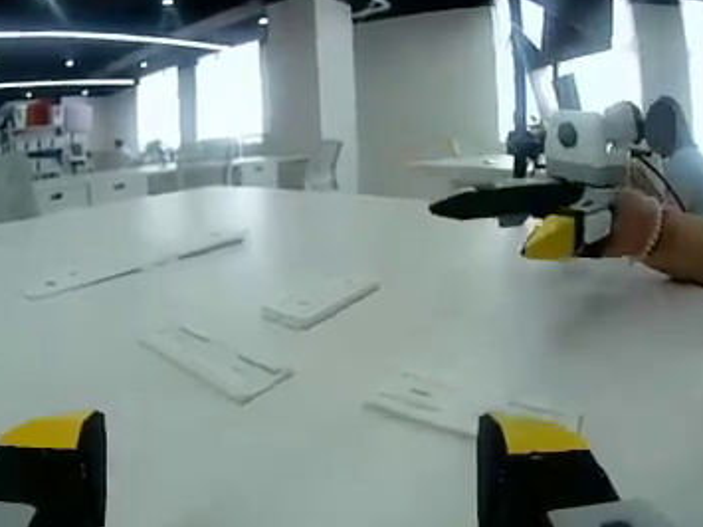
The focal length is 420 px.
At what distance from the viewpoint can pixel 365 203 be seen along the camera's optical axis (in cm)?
91.5

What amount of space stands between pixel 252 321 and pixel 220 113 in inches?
235.36

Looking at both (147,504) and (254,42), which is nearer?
(147,504)

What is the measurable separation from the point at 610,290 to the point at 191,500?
43.0 cm

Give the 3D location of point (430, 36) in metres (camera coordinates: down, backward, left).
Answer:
(-2.608, -4.340, -1.011)

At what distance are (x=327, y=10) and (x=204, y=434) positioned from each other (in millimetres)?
4668

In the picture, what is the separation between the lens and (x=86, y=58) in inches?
196.84

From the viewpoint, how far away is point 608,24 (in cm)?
102.2

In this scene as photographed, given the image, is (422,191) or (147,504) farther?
(422,191)

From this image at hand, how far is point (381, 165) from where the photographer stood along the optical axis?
4.947 meters

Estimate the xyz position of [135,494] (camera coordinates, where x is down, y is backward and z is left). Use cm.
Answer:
(9.8, -13.8, 8.5)

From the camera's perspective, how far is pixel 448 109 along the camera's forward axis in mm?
4440

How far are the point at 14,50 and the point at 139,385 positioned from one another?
6511 millimetres

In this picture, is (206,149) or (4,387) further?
(206,149)

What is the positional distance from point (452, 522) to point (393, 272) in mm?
335

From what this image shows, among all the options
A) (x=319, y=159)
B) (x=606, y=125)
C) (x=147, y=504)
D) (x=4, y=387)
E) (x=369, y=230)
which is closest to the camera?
(x=147, y=504)

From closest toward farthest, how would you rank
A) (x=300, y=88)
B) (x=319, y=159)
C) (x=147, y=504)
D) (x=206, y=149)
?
(x=147, y=504), (x=206, y=149), (x=319, y=159), (x=300, y=88)

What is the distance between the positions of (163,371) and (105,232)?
0.544m

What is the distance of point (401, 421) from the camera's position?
206 millimetres

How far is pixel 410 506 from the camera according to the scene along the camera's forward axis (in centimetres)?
14.8

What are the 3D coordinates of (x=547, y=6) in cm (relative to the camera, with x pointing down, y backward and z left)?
(-65.1, -86.2, -54.5)

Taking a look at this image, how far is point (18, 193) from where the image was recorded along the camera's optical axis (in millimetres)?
798

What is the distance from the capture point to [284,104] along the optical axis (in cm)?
420.9
